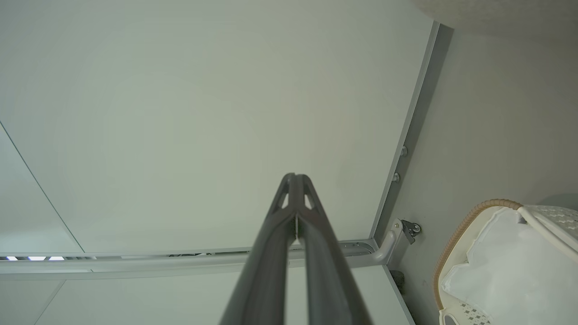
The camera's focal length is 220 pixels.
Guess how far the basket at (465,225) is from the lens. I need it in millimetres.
392 mm from the camera.
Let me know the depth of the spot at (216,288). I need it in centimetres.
Around 71.6 cm.
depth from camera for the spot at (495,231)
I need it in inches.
14.8 in.
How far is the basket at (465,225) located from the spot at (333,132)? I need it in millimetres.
Straight line: 396 mm.
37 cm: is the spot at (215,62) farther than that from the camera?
Yes.
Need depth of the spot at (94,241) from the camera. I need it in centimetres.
It's 77.9 cm away.
